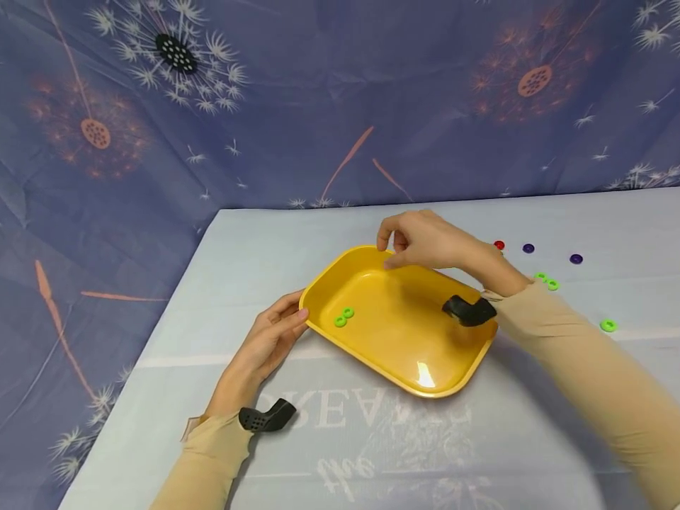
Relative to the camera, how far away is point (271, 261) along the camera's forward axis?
0.61 metres

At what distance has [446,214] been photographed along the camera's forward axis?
1.945ft

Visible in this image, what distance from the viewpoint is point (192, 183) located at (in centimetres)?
62.8

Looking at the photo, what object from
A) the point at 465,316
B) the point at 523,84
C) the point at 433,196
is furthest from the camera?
the point at 433,196

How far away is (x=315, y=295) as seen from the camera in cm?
47.2

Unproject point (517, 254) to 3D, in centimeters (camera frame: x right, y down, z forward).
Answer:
(28.4, -0.2, 49.6)

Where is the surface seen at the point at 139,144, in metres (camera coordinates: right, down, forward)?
(-0.304, -0.189, 0.549)

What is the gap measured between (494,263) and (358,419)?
26.6 cm

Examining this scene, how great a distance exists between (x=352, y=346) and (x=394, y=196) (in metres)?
0.32

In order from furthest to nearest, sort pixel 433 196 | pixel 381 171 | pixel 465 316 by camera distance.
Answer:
pixel 433 196 > pixel 381 171 > pixel 465 316

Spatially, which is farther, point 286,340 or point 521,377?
point 286,340

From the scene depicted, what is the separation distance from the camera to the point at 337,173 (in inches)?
21.95

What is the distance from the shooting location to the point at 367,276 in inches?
20.42

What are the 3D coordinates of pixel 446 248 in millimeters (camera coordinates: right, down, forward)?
(103, -7, 308)

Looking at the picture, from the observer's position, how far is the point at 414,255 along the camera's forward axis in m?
0.34

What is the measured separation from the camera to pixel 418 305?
1.555 ft

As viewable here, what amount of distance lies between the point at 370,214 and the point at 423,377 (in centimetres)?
37.6

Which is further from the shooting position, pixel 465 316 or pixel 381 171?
pixel 381 171

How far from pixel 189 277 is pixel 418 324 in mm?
401

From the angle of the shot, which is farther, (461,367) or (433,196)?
(433,196)

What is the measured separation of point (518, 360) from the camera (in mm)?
393

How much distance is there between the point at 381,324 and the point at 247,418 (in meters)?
0.20

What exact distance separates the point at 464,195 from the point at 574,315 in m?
0.39
